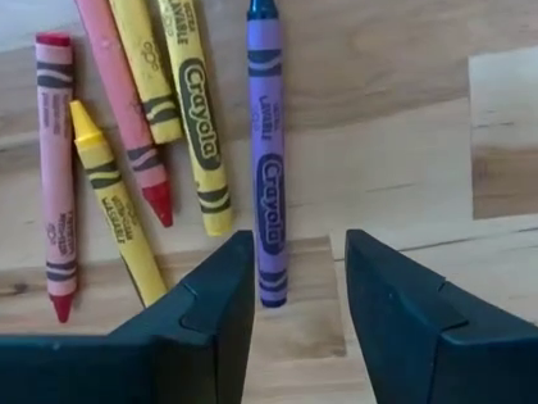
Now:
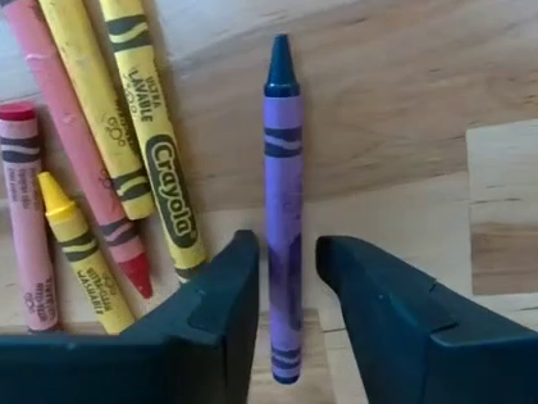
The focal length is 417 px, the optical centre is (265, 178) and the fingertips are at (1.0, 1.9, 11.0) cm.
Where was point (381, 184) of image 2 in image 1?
[390, 110]
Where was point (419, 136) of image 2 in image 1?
[426, 64]
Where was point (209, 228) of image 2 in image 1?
[231, 156]
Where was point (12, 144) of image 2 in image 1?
[48, 68]
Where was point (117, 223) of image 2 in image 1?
[143, 149]
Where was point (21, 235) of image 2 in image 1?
[48, 163]
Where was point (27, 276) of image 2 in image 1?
[51, 206]
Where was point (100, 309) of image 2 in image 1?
[122, 238]
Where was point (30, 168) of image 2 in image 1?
[63, 94]
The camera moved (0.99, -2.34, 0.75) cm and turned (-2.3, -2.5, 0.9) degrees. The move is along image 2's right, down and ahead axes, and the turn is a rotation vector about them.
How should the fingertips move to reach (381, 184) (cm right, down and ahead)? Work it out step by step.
In image 1: (390, 110)
Lens distortion: small
Without the rotation = (390, 110) rotated by (2.3, 2.5, -0.9) degrees = (410, 89)
Disparity in y = 89 - 184 = -95 px
Pixels from centre = 89 - 178 = -89 px
Depth = (focal length * move down - pixels from centre * move ahead) / disparity = (417 * (-2.34) - (-89) * 0.75) / (-95) = (-975.78 - (-66.75)) / (-95) = -909.03 / (-95) = 9.6 cm
Right of the camera = (x - centre x) * depth / focal length = (381 - 265) * 9.6 / 417 = 2.7 cm
Down from the camera = (y - centre y) * depth / focal length = (184 - 178) * 9.6 / 417 = 0.1 cm
From the fingertips = (right, down, depth) - fingertips = (2.7, 0.1, 9.6) - (1.0, 1.9, 11.0) = (1.7, -1.8, -1.4) cm
Between the fingers? no
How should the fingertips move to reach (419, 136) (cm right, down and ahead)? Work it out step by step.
In image 1: (426, 64)
Lens distortion: small
Without the rotation = (426, 64) rotated by (2.3, 2.5, -0.9) degrees = (447, 41)
Disparity in y = 41 - 136 = -95 px
Pixels from centre = 41 - 178 = -137 px
Depth = (focal length * move down - pixels from centre * move ahead) / disparity = (417 * (-2.34) - (-137) * 0.75) / (-95) = (-975.78 - (-102.75)) / (-95) = -873.03 / (-95) = 9.2 cm
Right of the camera = (x - centre x) * depth / focal length = (419 - 265) * 9.2 / 417 = 3.4 cm
Down from the camera = (y - centre y) * depth / focal length = (136 - 178) * 9.2 / 417 = -0.9 cm
From the fingertips = (right, down, depth) - fingertips = (3.4, -0.9, 9.2) - (1.0, 1.9, 11.0) = (2.4, -2.8, -1.8) cm
Between the fingers? no
